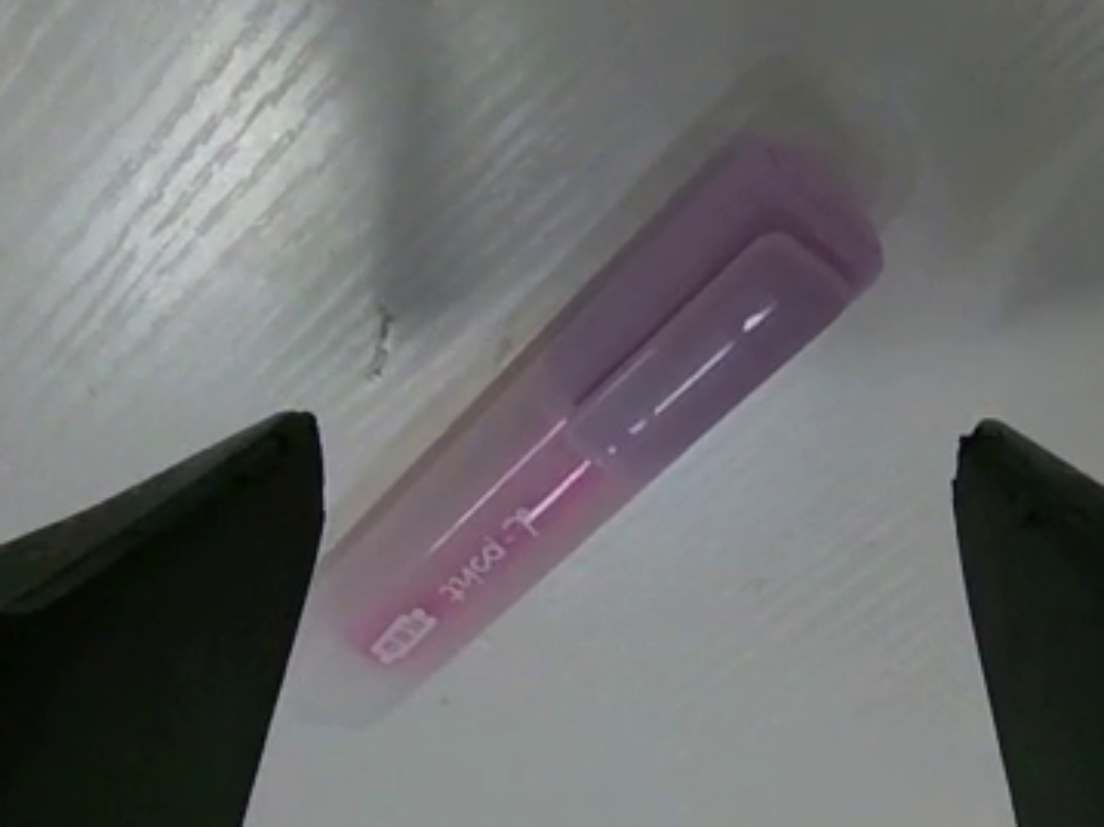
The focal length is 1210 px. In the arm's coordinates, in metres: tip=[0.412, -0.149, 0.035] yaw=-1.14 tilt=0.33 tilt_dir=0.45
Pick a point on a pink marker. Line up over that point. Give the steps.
Pink marker: at (761, 253)
Spot straight below the gripper: (640, 363)
Error right in the image ≈ 0.016 m
Error up in the image ≈ 0.018 m
Image right, in the arm's axes = (cos(yaw), sin(yaw)) = (cos(-1.14), sin(-1.14)) = (0.418, -0.909)
Image up, in the arm's axes = (-sin(yaw), cos(yaw)) = (0.909, 0.418)
Move = error right × image right + error up × image up = 0.016 × (0.418, -0.909) + 0.018 × (0.909, 0.418) = (0.023, -0.007) m
New position = tip + move = (0.412, -0.149) + (0.023, -0.007) = (0.435, -0.156) m
Distance to move = √(0.023² + (-0.007)²) = 0.024 m
Already lined up (within 0.02 m)? 0.024 ≥ 0.02, so no
